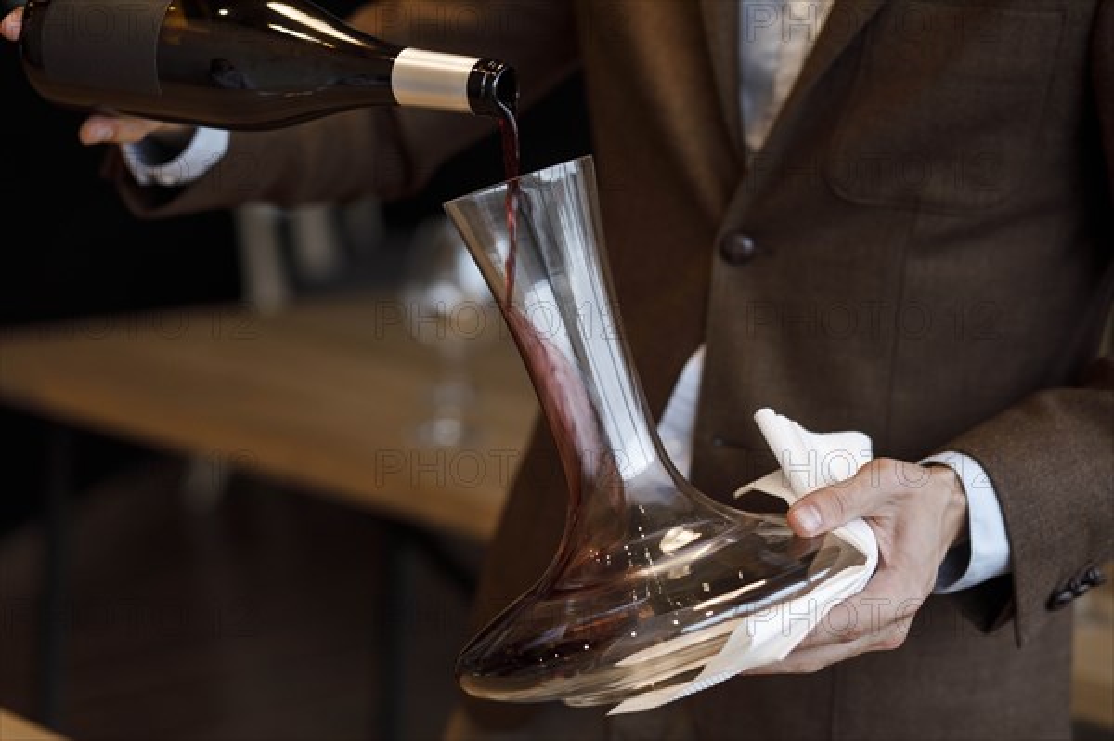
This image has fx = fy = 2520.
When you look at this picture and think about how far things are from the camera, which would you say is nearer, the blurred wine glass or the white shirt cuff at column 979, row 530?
white shirt cuff

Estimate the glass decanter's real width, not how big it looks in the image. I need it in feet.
0.6

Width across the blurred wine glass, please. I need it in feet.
0.3

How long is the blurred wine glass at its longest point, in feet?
0.8

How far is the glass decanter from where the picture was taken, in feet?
3.9

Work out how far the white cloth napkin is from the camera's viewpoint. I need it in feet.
3.7

